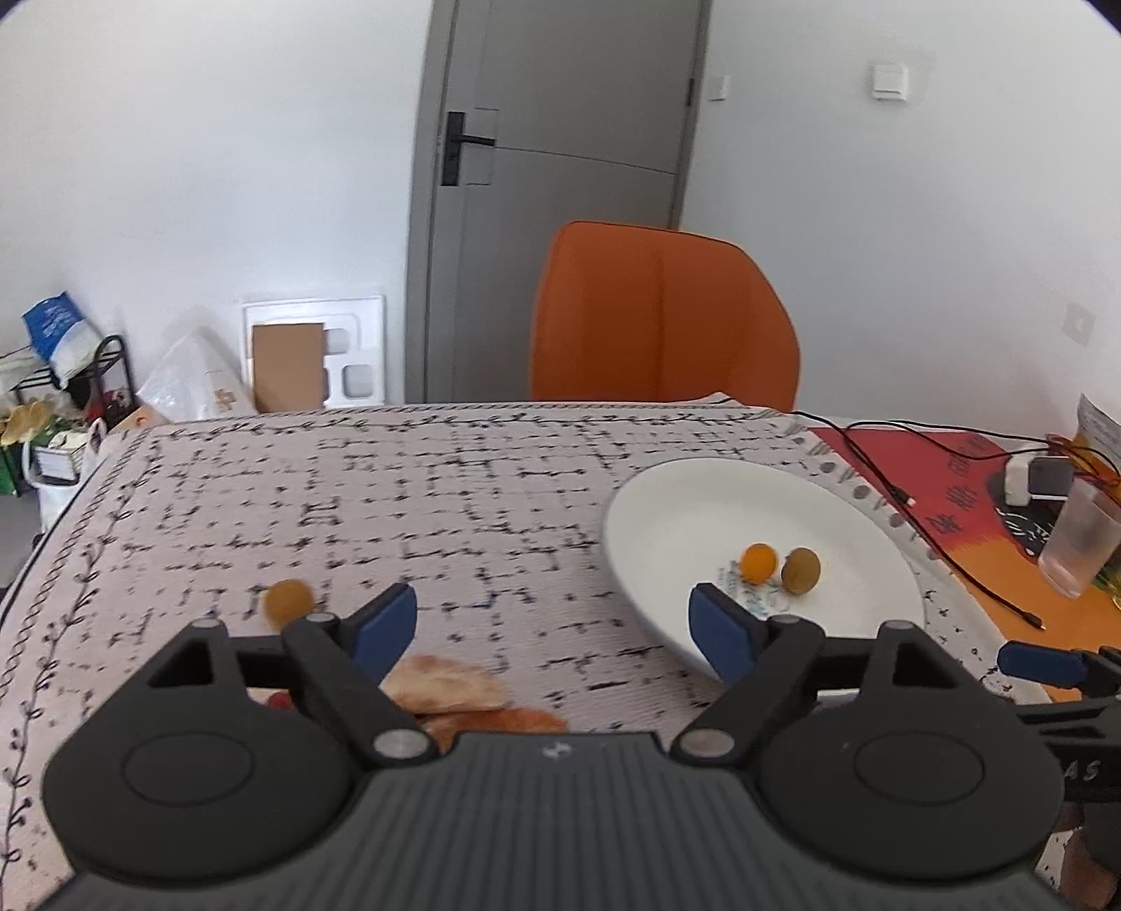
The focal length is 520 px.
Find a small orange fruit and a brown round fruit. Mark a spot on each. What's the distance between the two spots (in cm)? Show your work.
Small orange fruit: at (759, 562), depth ~ 29.5 cm
Brown round fruit: at (801, 570), depth ~ 28.5 cm
Gap across the image ~ 2.5 cm
Depth gap = 29.5 - 28.5 = 1.0 cm
Distance = sqrt(gap across the image**2 + depth gap**2) = sqrt(2.5**2 + 1.0**2) = 2.7 cm
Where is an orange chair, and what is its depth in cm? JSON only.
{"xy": [662, 315], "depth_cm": 78.7}
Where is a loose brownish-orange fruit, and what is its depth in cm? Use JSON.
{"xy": [287, 602], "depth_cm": 22.5}
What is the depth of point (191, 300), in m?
1.298
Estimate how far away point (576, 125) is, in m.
1.362
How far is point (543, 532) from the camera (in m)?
0.328
